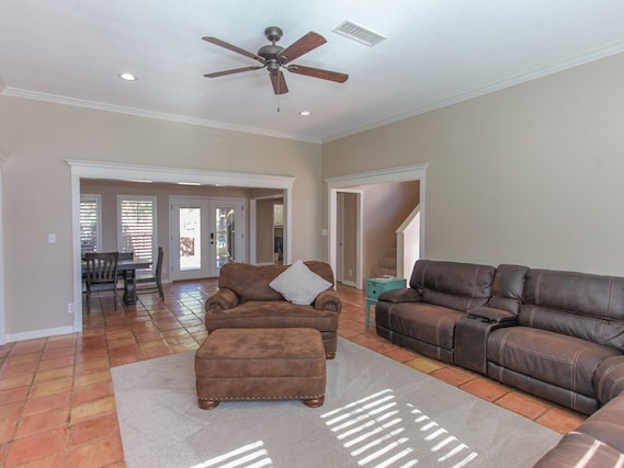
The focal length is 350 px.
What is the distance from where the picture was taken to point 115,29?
2790mm

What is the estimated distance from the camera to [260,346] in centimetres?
273

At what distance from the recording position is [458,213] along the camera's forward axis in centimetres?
434

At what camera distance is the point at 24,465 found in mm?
2072

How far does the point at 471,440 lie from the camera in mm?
2284

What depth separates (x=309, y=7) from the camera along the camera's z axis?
2479 mm

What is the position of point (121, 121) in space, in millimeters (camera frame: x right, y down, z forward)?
(-2623, -1552, 4813)

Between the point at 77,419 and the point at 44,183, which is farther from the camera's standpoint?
the point at 44,183

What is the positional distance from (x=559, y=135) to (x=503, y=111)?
66 cm

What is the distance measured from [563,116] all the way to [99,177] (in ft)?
17.9

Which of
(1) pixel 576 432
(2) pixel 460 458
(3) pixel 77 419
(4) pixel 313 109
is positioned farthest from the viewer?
(4) pixel 313 109

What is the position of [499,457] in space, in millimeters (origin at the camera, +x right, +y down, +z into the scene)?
(1135, 1355, 2110)

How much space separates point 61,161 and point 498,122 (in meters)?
5.30

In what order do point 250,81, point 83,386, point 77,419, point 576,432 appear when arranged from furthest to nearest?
point 250,81 > point 83,386 > point 77,419 > point 576,432

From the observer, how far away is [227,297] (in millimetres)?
3752

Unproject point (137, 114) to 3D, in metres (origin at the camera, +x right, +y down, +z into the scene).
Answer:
(-2.44, -1.67, 4.90)

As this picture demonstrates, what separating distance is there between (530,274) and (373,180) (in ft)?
8.88

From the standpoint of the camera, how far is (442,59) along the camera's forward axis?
3307 millimetres

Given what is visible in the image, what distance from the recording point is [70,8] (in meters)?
2.52

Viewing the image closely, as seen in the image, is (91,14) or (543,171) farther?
(543,171)

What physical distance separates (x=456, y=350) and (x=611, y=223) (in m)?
1.79

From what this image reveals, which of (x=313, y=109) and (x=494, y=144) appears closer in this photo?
(x=494, y=144)

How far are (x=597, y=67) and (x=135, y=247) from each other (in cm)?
820
